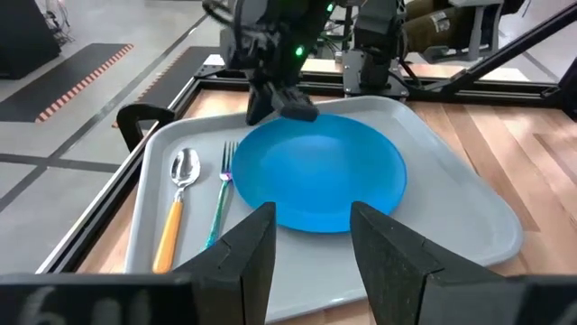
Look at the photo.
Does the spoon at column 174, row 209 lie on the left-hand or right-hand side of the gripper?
Left.
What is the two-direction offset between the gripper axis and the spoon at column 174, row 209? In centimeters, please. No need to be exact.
16 cm to the left; 13 cm down.
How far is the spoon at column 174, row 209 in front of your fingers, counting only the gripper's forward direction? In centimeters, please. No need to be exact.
23 cm.
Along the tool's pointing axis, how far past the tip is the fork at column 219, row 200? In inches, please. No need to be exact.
10 in.
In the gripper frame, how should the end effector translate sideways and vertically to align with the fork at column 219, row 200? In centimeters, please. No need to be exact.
11 cm to the left; 12 cm down.
